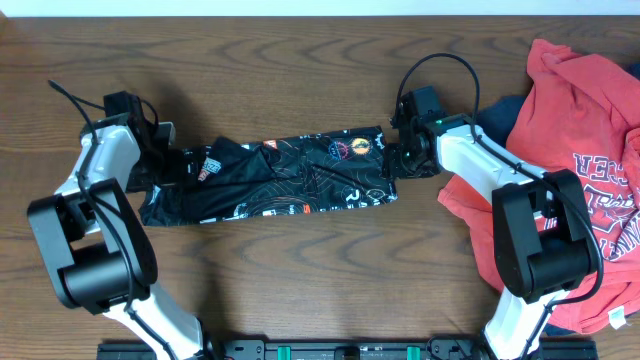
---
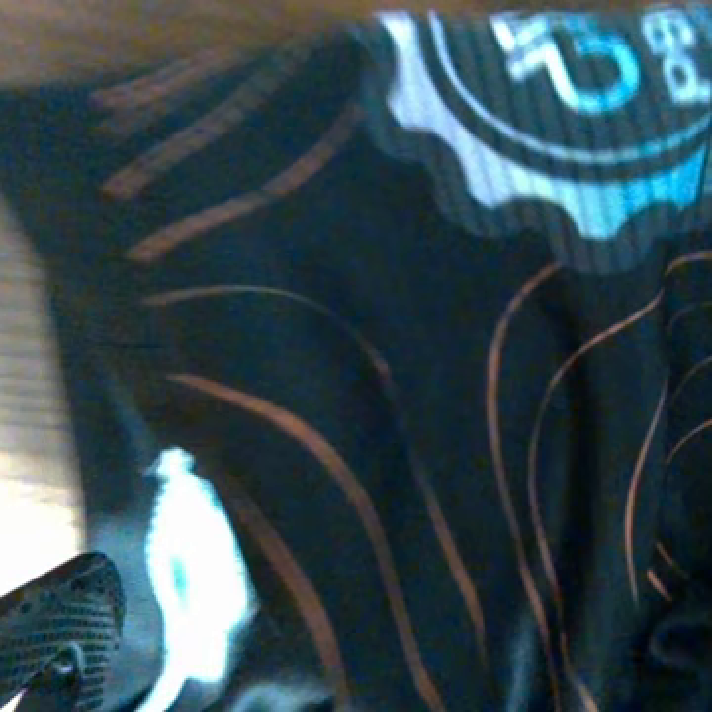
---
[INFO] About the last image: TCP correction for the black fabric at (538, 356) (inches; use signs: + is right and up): [1, 1]
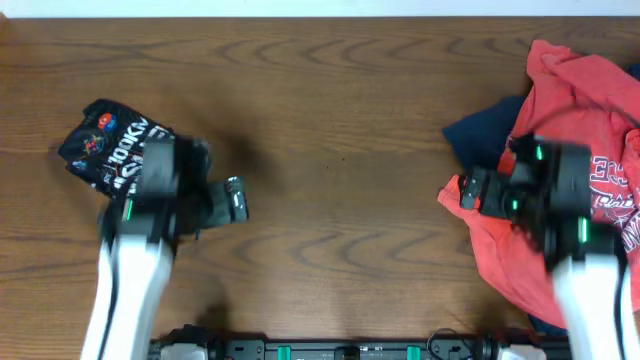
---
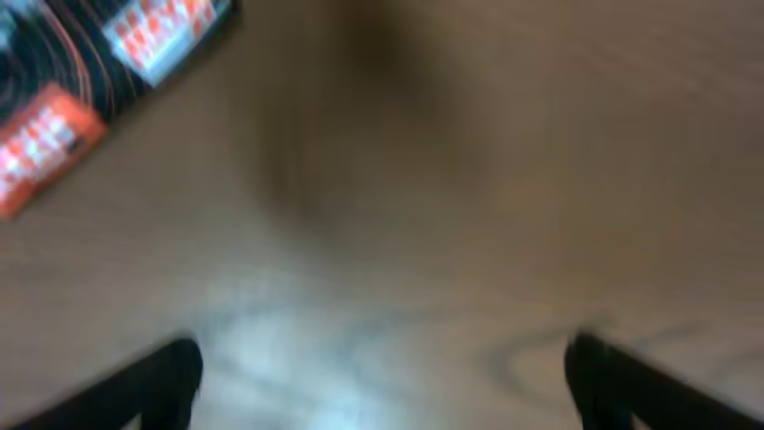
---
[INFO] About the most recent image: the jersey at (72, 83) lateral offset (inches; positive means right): -6
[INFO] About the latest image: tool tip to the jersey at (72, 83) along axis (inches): 5
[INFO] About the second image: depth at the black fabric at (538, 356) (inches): 4
